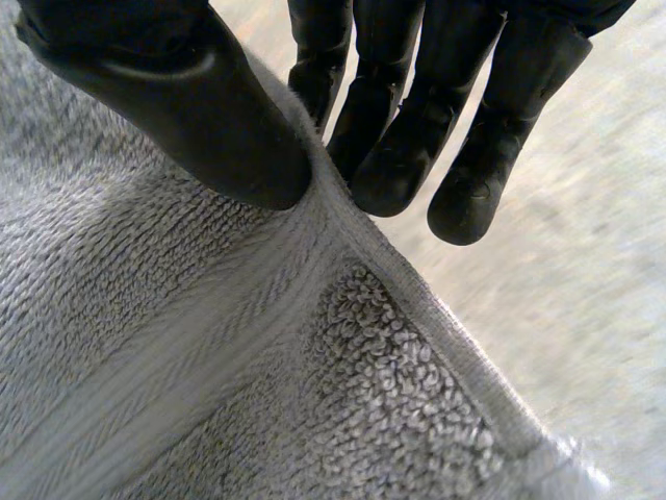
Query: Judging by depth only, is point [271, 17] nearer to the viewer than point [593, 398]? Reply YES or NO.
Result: NO
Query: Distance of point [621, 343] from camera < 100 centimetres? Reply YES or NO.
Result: YES
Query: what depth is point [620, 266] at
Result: 55.5 centimetres
